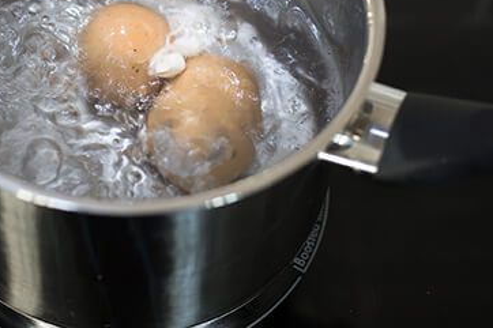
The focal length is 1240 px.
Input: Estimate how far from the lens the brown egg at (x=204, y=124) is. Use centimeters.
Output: The brown egg at (x=204, y=124) sits about 45.6 cm away.
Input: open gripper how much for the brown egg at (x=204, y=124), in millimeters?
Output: It measures about 39 mm.
